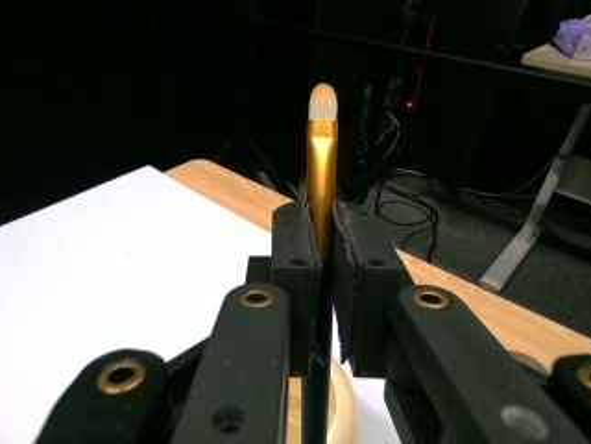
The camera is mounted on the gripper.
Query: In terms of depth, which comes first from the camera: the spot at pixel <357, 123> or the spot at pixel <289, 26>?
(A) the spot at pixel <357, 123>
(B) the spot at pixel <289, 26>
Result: B
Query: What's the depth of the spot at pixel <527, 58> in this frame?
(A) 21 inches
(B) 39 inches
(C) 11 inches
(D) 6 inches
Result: B
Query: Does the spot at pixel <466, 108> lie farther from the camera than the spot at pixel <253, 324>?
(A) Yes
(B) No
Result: A
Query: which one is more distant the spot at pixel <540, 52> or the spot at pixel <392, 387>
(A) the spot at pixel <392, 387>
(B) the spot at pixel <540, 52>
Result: B
